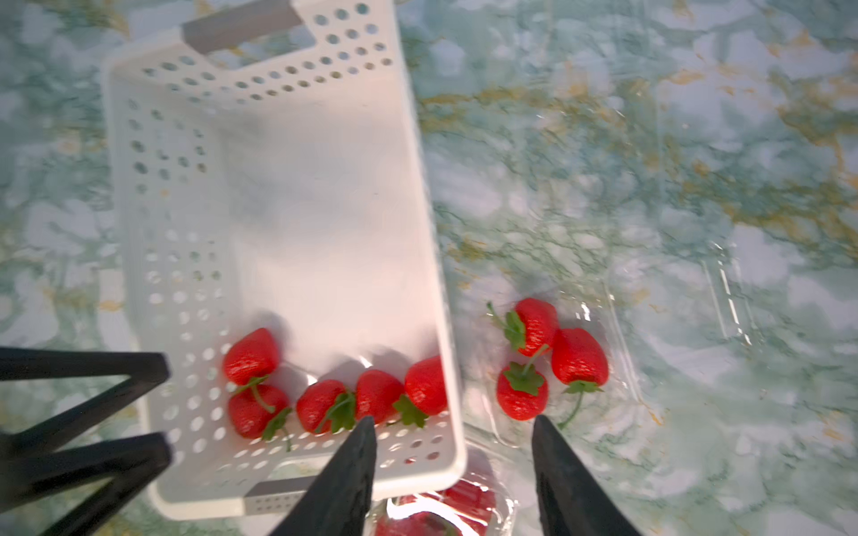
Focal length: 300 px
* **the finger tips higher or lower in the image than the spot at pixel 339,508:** higher
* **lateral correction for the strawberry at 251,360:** left
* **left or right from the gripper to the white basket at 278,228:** left
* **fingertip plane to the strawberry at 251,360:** 13 cm
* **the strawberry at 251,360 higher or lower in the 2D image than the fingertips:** higher
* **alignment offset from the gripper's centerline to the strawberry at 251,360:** left by 16 cm; down by 9 cm
